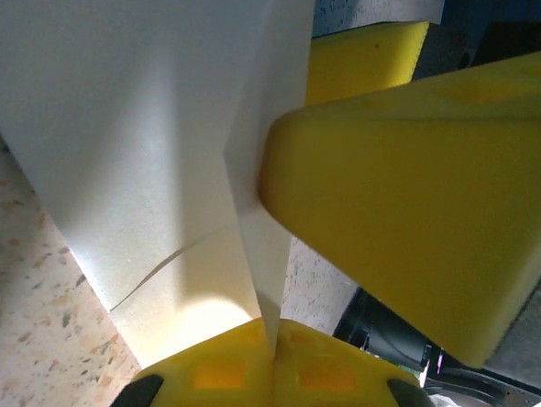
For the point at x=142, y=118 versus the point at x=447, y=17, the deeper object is the point at x=447, y=17.
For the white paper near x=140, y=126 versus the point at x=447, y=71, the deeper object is the point at x=447, y=71.
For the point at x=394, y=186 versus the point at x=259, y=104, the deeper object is the point at x=259, y=104.
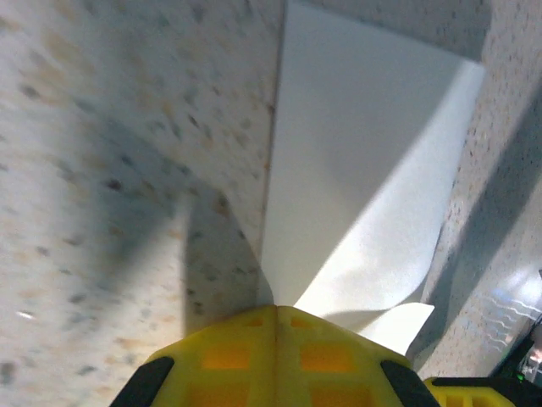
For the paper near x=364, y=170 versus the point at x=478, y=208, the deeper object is the point at x=478, y=208.
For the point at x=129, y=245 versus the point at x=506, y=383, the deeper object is the point at x=506, y=383.
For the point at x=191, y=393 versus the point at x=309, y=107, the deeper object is the point at x=309, y=107.
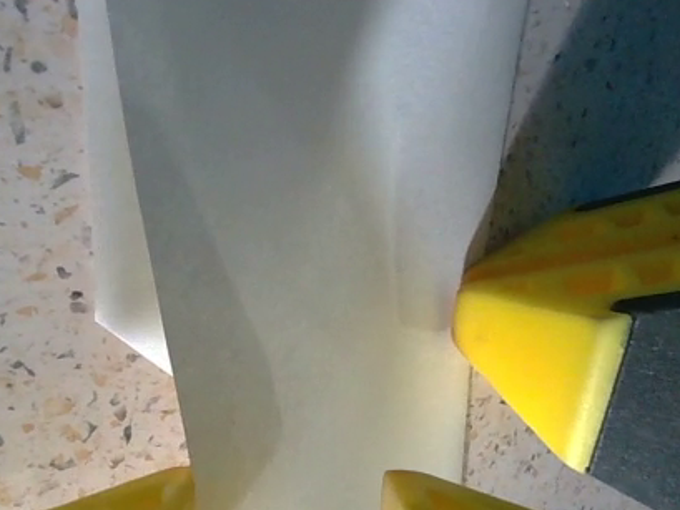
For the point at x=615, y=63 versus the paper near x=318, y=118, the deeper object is the point at x=615, y=63.
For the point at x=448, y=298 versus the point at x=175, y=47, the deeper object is the point at x=448, y=298.
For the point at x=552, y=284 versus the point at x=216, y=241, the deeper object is the point at x=552, y=284.
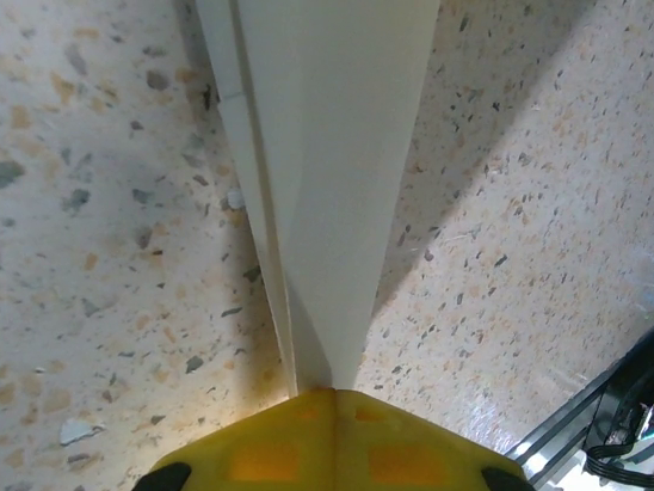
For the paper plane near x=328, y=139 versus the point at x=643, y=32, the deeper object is the point at x=643, y=32.
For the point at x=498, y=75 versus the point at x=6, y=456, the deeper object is the point at x=498, y=75.
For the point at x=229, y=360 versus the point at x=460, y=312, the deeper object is the point at x=460, y=312.
